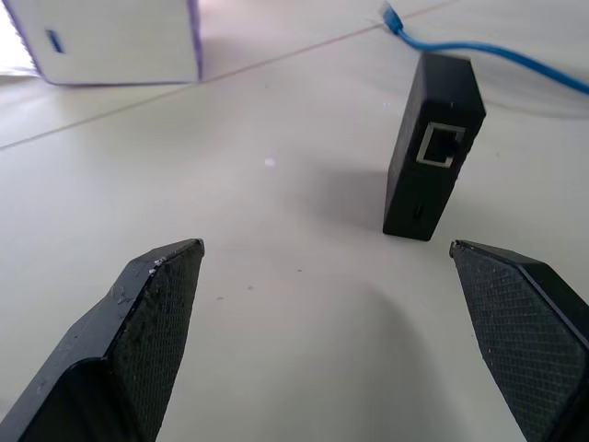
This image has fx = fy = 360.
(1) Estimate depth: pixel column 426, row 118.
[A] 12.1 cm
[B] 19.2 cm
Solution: A
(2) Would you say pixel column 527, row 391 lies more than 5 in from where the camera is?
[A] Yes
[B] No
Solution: B
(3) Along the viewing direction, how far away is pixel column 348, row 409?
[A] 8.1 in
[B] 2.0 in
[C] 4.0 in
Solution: C
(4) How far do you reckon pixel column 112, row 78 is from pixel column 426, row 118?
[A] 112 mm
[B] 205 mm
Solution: B
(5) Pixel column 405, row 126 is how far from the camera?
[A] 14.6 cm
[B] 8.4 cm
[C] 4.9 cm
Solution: A
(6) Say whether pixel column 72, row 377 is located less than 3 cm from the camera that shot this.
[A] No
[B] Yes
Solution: A
